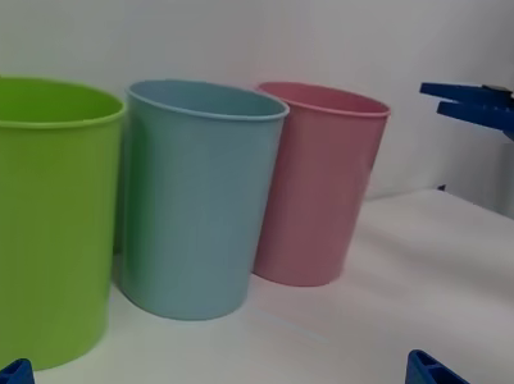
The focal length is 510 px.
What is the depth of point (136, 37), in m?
0.560
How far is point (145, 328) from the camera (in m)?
0.521
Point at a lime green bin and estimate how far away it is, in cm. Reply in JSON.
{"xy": [21, 204], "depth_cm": 37.5}
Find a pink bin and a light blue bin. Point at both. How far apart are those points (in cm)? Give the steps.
Pink bin: pixel (328, 152), depth ≈ 55.6 cm
Light blue bin: pixel (195, 181), depth ≈ 46.7 cm
Offset in the image plane ≈ 14.7 cm
Depth offset = 55.6 − 46.7 = 8.9 cm
Distance = √(offset in the image plane² + depth offset²) = √(14.7² + 8.9²) = 17.2 cm
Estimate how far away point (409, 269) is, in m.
0.715
